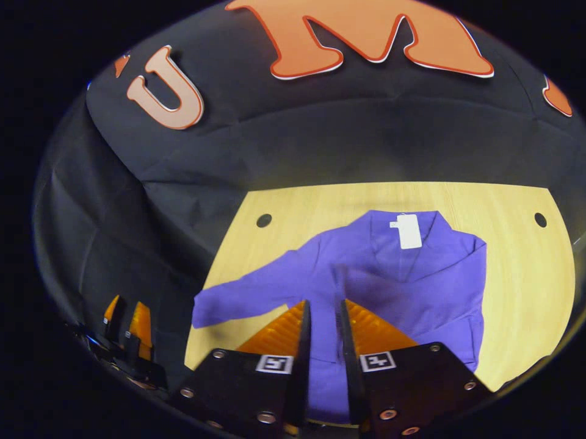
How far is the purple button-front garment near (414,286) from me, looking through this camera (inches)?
11.6
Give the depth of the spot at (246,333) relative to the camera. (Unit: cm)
37.2
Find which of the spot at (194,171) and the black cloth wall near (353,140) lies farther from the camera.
spot at (194,171)
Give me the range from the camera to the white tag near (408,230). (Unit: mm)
383
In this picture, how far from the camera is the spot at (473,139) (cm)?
23.7
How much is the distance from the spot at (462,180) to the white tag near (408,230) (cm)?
26.0
